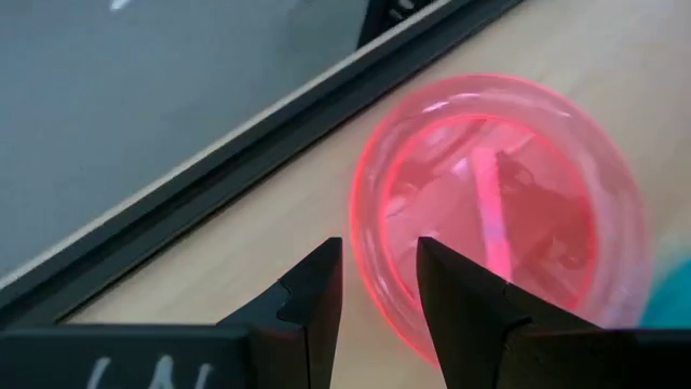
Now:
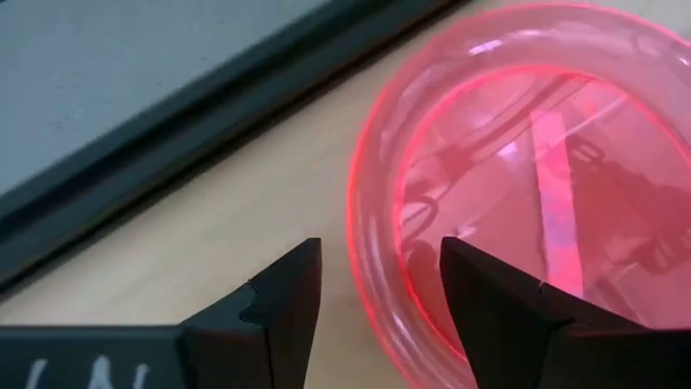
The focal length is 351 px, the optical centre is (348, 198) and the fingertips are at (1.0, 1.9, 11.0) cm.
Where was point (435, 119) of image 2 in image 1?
[407, 153]
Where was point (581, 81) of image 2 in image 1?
[503, 123]
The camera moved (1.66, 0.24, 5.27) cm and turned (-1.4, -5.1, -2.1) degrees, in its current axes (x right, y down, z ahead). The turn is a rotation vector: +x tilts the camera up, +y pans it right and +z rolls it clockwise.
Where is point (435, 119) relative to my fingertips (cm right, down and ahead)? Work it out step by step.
Same point in image 1: (407, 153)
Lens distortion: small
Without the rotation = (407, 153) rotated by (1.4, 5.1, 2.1) degrees = (442, 146)
Disparity in y = 146 − 119 = 27 px
Pixels from centre = 146 − 198 = -52 px
Depth = (focal length × move down − pixels from centre × move ahead) ÷ disparity = (351 × 0.24 − (-52) × 5.27) ÷ 27 = (84.24 − (-274.04)) ÷ 27 = 358.28 ÷ 27 = 13.3 cm
Right of the camera = (x − centre x) × depth ÷ focal length = (435 − 348) × 13.3 ÷ 351 = 3.3 cm
Down from the camera = (y − centre y) × depth ÷ focal length = (119 − 198) × 13.3 ÷ 351 = -3.0 cm
From the fingertips = (right, down, depth) − fingertips = (3.3, -3.0, 13.3) − (1.0, 1.9, 11.0) = (2.3, -4.9, 2.3) cm
Between the fingers? no
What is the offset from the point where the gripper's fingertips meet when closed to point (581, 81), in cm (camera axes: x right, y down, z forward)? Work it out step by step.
Same point in image 1: (503, 123)
Lens distortion: small
Without the rotation = (503, 123) rotated by (1.4, 5.1, 2.1) degrees = (546, 117)
Disparity in y = 117 − 81 = 36 px
Pixels from centre = 117 − 198 = -81 px
Depth = (focal length × move down − pixels from centre × move ahead) ÷ disparity = (351 × 0.24 − (-81) × 5.27) ÷ 36 = (84.24 − (-426.87)) ÷ 36 = 511.11 ÷ 36 = 14.2 cm
Right of the camera ≈ 9.6 cm
Down from the camera ≈ -4.8 cm
From the fingertips = (right, down, depth) − fingertips = (9.6, -4.8, 14.2) − (1.0, 1.9, 11.0) = (8.6, -6.7, 3.2) cm
Between the fingers? no
